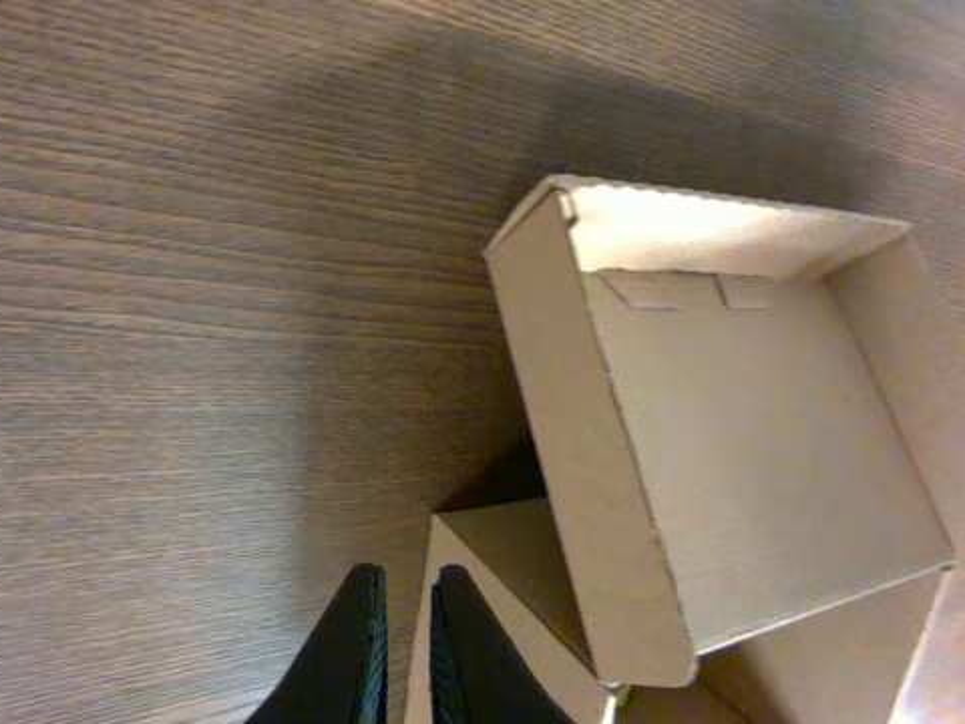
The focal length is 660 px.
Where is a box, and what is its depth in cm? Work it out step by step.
Location: (785, 465)
Endpoints: (739, 200), (810, 615)
Apparent size = √((810 - 739)² + (615 - 200)²) = 421 px
Actual size ≈ 13.6 cm
Distance from the camera = focal length × actual size / apparent size = 660 × 13.6 / 421 = 21.3 cm
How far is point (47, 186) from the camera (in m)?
0.168
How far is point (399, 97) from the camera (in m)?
0.203
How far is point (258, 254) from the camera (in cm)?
19.8
